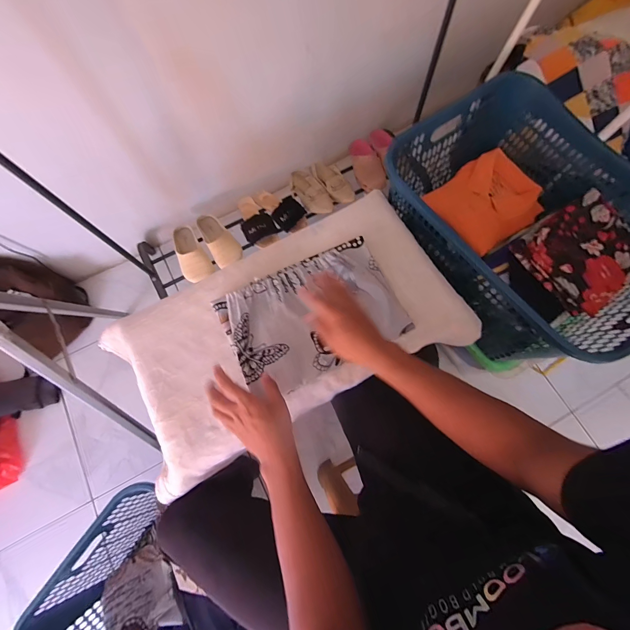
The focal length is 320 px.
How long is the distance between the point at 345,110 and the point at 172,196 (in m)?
0.688

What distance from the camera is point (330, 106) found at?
1.150m

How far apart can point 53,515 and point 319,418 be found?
1.075 m

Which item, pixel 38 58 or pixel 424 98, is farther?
pixel 424 98

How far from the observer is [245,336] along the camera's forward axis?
1.929 ft

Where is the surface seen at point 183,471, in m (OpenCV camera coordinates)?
(-0.232, 0.275, 0.568)

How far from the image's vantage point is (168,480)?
57.6cm

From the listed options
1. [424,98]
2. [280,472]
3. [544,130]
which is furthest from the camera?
[424,98]

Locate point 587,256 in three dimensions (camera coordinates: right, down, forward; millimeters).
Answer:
(578, -124, 684)

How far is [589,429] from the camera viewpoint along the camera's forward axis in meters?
1.117

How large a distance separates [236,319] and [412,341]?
0.332m

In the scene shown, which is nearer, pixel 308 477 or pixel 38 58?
pixel 38 58

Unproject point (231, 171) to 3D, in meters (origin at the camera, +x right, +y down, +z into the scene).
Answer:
(-0.322, -0.553, 1.239)

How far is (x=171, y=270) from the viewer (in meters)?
1.310

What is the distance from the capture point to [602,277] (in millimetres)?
687

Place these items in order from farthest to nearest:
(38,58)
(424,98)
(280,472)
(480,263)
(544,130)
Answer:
(424,98) → (544,130) → (38,58) → (480,263) → (280,472)

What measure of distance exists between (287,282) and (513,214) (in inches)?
22.98

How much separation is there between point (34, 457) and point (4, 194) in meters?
0.883

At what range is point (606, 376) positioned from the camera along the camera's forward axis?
112.2 cm

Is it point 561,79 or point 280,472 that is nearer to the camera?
point 280,472

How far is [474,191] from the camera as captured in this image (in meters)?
0.829

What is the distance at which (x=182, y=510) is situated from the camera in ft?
1.943

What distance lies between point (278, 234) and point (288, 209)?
0.300 feet
